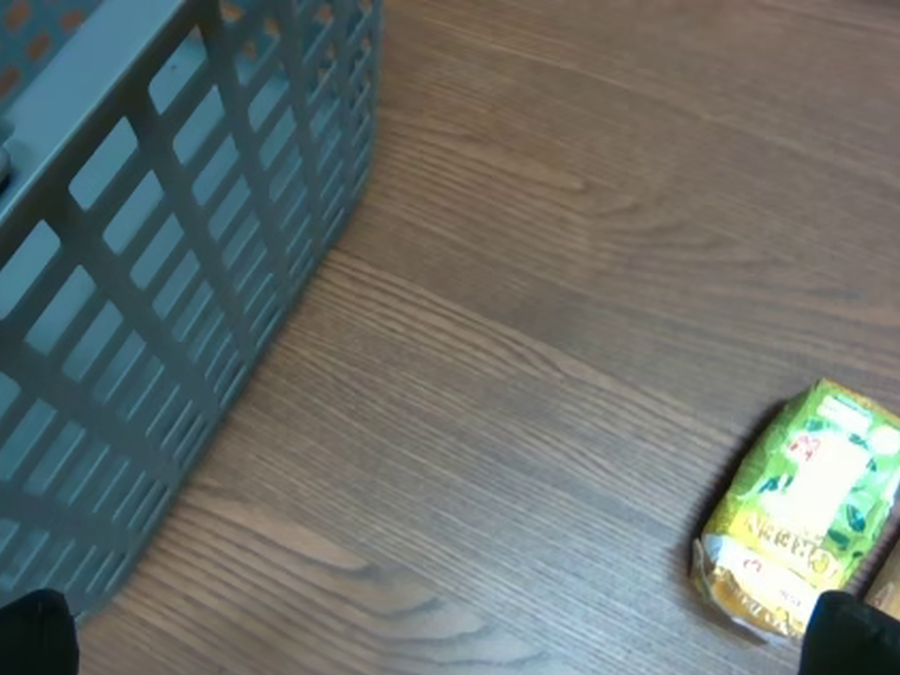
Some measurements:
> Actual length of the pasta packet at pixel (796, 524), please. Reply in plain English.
Measured along its longest side, the pasta packet at pixel (796, 524) is about 13.7 centimetres.
